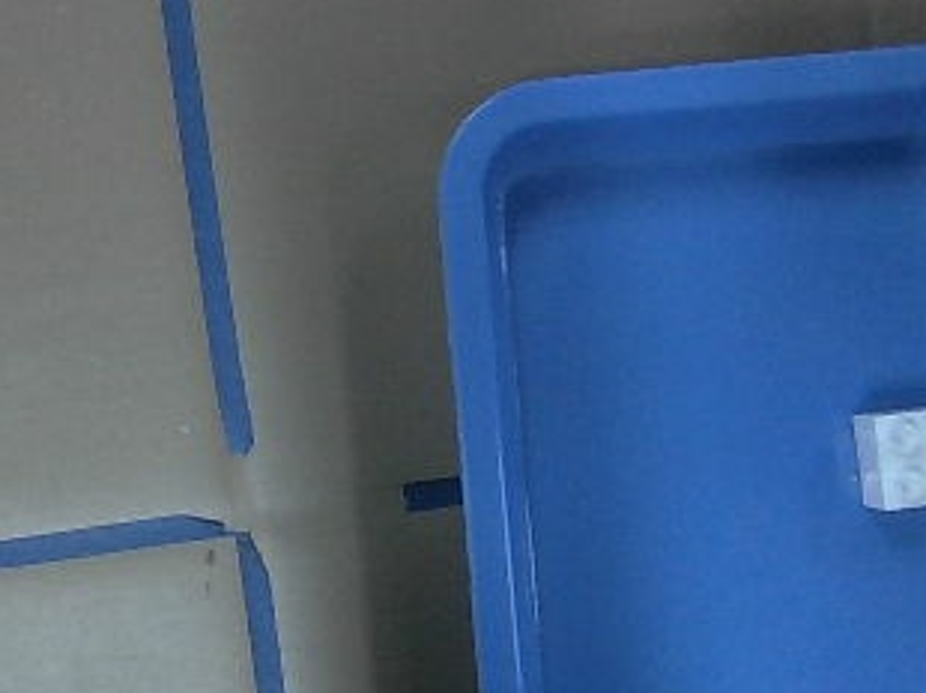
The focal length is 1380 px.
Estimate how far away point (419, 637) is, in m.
0.491
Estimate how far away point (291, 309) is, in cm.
49.0
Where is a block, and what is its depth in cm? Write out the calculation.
Pixel: (915, 452)
Opposite edges: (911, 410), (922, 505)
Size in pixels = sqrt((922 - 911)**2 + (505 - 410)**2) = 96 px
Actual size ~ 3.2 cm
Depth = focal length * actual size / size in pixels = 1380 * 3.2 / 96 = 46.0 cm
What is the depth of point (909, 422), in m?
0.463
